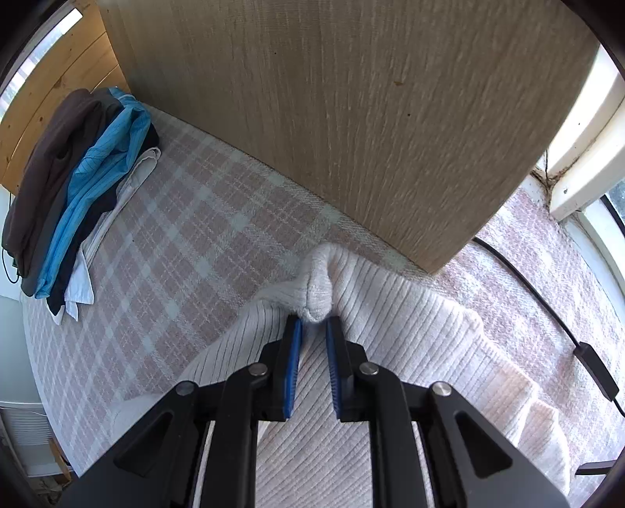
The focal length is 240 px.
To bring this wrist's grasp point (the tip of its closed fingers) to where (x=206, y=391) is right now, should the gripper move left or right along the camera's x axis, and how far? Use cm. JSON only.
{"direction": "left", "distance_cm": 4.0}

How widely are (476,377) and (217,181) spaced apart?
9.49 inches

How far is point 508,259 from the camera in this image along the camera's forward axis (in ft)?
0.421

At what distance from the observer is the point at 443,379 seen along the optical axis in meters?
0.112

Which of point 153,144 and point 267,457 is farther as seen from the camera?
point 153,144

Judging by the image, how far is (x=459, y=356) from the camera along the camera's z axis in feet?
0.372

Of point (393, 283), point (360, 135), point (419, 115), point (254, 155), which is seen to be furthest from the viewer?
point (254, 155)

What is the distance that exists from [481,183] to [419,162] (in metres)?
0.027

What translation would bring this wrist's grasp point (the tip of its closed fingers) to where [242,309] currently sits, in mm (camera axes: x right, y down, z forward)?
(-47, -4, 24)

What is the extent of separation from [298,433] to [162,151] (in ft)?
1.001

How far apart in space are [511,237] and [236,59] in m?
0.214

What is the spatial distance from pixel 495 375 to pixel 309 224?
0.161 m

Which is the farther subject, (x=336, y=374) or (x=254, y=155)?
(x=254, y=155)

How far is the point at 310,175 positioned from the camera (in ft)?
0.489

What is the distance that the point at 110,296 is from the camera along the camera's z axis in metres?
0.183

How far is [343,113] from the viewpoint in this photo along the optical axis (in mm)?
90

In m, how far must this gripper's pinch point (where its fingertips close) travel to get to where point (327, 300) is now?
0.016

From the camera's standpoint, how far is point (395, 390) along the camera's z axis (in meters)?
0.068

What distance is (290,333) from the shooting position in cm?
10.8

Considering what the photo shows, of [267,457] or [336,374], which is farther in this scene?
[267,457]

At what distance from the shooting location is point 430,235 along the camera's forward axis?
114 mm

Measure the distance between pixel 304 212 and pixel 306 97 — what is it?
0.267 ft

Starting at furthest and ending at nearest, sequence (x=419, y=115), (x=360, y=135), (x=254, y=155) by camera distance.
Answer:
(x=254, y=155)
(x=360, y=135)
(x=419, y=115)

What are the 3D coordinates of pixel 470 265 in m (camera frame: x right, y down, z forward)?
(0.104, 0.004, 0.134)

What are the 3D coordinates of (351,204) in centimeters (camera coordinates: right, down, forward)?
(2.4, -3.4, 14.2)

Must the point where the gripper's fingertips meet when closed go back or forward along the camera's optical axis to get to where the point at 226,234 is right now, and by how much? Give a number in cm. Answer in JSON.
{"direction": "forward", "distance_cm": 4.2}

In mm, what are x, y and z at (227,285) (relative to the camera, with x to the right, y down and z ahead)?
(-59, 17, 160)
